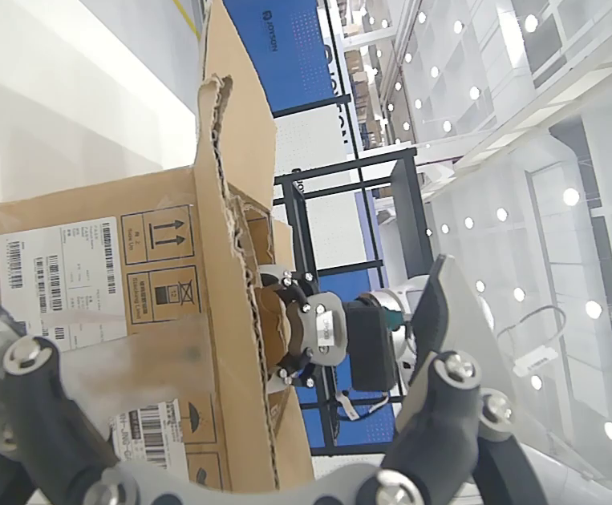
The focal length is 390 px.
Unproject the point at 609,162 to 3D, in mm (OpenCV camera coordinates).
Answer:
(3171, -943, 4290)

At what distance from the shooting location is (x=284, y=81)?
328.0cm

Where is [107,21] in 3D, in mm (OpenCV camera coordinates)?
(-942, -1116, 1676)

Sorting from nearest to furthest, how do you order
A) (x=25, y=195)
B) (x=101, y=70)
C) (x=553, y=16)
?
(x=25, y=195), (x=101, y=70), (x=553, y=16)

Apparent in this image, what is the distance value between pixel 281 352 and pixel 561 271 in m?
5.572

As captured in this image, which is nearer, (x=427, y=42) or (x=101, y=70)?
(x=101, y=70)

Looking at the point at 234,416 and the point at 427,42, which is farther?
the point at 427,42

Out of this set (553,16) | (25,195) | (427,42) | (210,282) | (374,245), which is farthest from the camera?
(427,42)

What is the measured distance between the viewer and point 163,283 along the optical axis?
227 mm

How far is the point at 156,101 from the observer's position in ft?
1.878

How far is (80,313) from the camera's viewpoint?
0.749 feet

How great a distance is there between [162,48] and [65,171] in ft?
8.092

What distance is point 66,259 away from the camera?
23.1cm

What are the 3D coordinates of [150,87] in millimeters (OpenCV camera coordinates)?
(-237, -253, 553)

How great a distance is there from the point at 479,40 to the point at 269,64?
9.990 ft

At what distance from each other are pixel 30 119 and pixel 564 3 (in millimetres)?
5361

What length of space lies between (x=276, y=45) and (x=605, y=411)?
532.7 centimetres

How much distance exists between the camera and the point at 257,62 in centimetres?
329.2

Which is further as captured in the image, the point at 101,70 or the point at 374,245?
the point at 374,245

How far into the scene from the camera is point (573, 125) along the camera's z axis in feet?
15.156

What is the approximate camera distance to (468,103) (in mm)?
5306

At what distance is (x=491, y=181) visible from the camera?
19.268 ft

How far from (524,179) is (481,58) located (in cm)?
163.9
